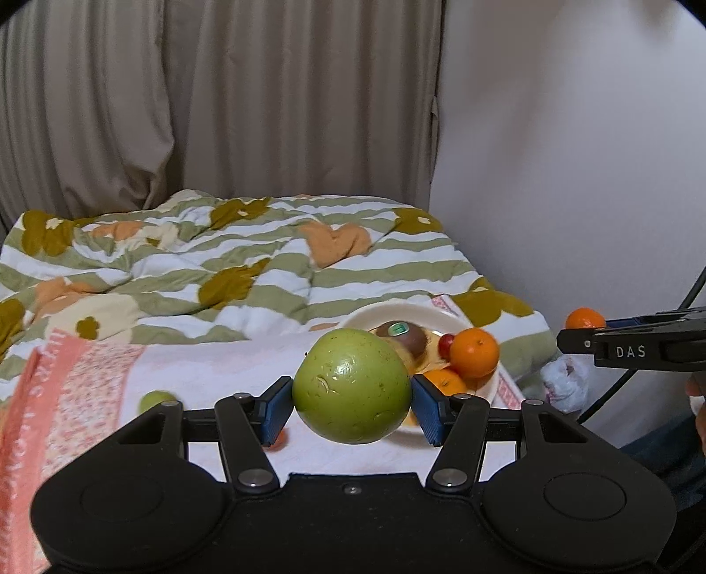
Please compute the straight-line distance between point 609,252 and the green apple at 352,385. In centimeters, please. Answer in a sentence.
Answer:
Measured in 3D, the distance from point 609,252 to the green apple at 352,385 is 80.4 cm.
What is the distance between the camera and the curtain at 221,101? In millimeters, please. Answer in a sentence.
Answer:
From where the picture was taken, the curtain at 221,101 is about 1052 mm away.
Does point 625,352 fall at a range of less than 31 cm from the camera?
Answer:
yes
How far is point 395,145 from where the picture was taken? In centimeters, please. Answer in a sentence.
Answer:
From the viewpoint of this photo, point 395,145 is 137.0 cm away.
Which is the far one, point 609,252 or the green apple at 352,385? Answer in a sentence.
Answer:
Of point 609,252 and the green apple at 352,385, the camera is farther from point 609,252.
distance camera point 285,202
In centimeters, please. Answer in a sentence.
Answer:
Seen from the camera, point 285,202 lies at a depth of 121.3 cm.
